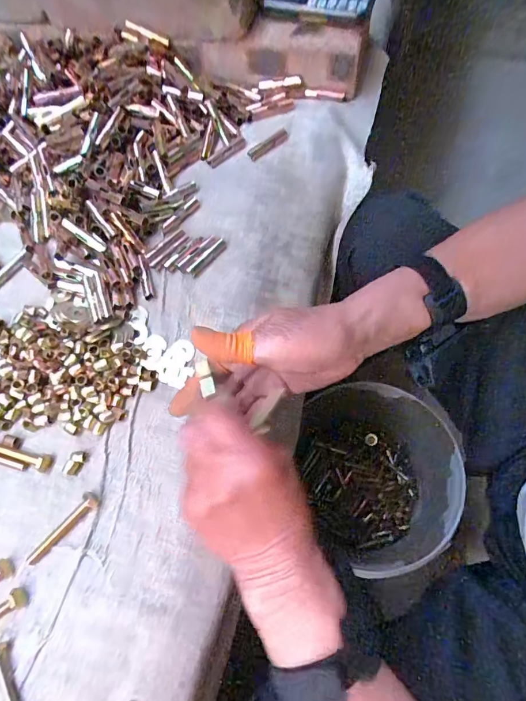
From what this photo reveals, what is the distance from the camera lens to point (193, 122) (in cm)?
43.2

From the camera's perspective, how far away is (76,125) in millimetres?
389

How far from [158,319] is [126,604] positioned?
0.232 meters

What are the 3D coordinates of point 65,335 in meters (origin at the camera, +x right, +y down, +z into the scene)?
(-0.176, -0.013, 0.361)

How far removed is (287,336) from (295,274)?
0.144 m

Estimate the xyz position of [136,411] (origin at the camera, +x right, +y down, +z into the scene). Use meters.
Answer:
(-0.108, 0.052, 0.342)

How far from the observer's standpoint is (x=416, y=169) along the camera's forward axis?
391mm

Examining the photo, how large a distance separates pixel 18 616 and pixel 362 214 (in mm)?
478

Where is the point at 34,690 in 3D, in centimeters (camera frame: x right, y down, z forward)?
(-15.7, 23.4, 26.9)

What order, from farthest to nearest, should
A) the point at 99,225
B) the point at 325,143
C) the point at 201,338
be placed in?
the point at 325,143 → the point at 99,225 → the point at 201,338

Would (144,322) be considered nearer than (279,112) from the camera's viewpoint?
Yes

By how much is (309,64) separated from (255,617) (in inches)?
20.15

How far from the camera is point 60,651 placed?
0.911 feet

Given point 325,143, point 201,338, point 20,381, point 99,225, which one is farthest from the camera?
point 325,143

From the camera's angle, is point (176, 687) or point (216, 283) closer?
point (176, 687)

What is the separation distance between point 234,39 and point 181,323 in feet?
1.082

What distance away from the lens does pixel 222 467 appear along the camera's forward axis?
9.48 inches

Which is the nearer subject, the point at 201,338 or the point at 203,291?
the point at 201,338

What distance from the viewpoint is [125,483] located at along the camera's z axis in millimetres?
321

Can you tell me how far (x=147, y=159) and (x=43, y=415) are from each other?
0.266 m

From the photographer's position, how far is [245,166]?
0.429 metres

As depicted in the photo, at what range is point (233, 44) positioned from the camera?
46.5 centimetres

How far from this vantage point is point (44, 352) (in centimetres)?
35.0
